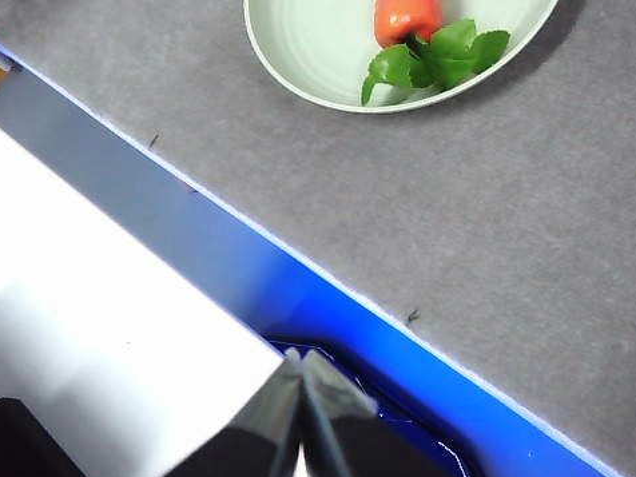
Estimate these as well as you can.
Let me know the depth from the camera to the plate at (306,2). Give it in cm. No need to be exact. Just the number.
41
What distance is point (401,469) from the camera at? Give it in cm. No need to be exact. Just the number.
8
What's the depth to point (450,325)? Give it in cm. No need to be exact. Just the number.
32
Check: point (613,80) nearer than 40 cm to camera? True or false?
true
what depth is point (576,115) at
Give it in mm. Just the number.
333
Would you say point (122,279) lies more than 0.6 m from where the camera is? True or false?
false
